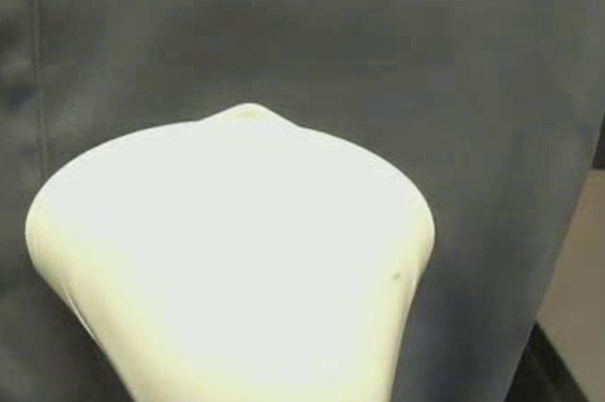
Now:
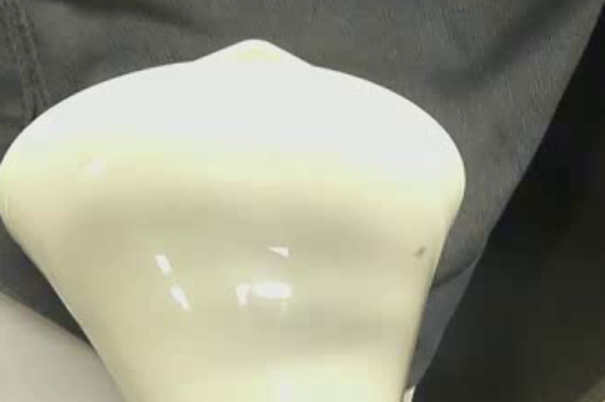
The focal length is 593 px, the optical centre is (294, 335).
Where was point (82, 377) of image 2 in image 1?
out of view
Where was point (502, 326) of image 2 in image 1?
out of view
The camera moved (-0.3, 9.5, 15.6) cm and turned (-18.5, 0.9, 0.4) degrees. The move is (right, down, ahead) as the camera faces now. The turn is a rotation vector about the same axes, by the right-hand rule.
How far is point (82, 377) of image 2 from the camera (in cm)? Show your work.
In image 1: out of view, so can't triangulate
Depth by eye ~ 20.8 cm
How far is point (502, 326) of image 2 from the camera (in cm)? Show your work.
In image 1: out of view, so can't triangulate
Depth by eye ~ 25.6 cm
